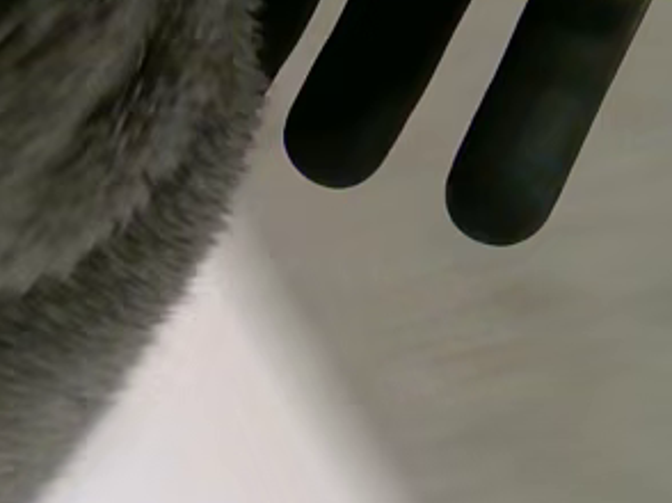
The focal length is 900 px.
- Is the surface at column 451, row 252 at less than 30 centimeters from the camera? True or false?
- false
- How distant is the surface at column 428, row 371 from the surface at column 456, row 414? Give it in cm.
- 3.5 centimeters
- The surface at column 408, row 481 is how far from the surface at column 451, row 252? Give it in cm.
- 16.7 centimeters
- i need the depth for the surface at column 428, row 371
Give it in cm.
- 63.0 centimeters
